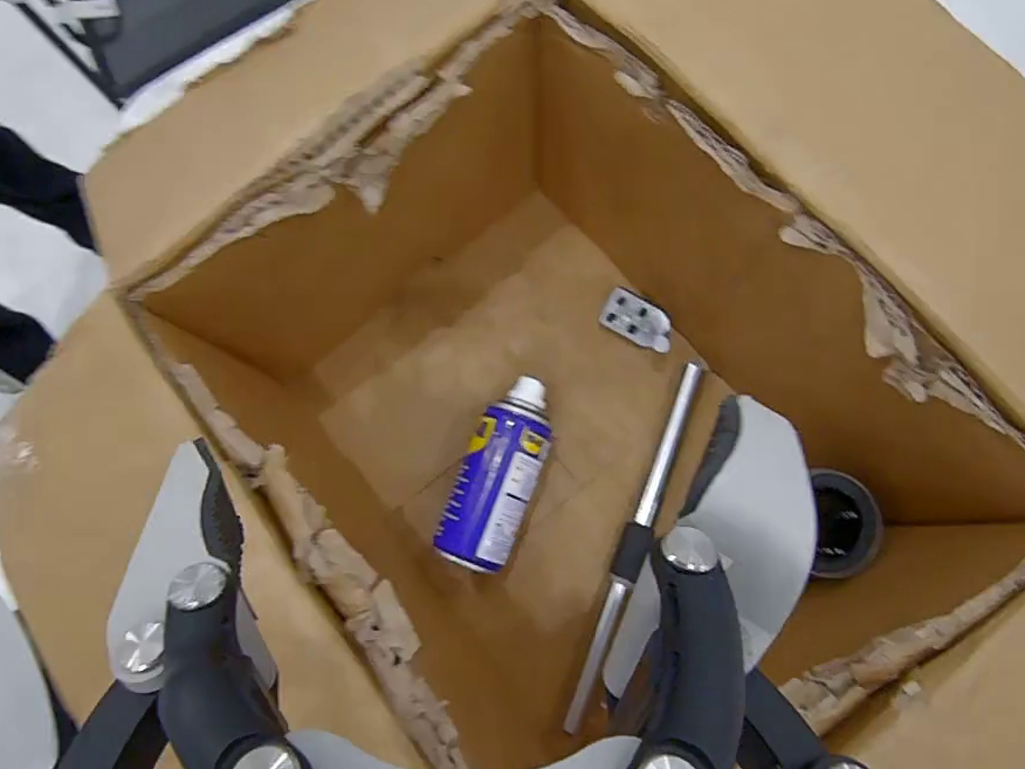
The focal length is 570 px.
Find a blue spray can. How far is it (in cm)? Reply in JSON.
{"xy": [495, 476], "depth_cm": 31.6}
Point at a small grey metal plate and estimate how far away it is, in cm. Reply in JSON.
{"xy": [632, 317], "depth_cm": 34.9}
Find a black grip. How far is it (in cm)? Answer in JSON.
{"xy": [638, 531], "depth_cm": 32.8}
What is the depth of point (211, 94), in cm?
27.0
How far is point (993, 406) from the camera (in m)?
0.185
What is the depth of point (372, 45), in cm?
25.6
